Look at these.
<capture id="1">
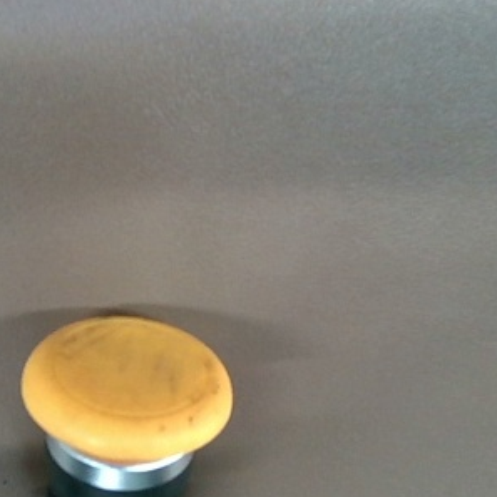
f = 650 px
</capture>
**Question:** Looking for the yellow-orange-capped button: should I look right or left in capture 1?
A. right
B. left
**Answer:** B. left

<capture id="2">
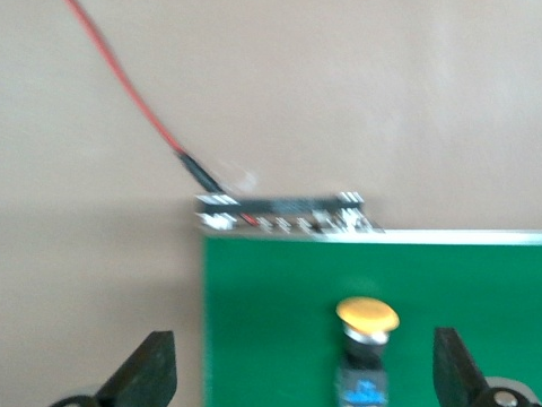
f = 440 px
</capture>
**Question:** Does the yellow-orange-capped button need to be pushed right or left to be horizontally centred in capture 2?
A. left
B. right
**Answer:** A. left

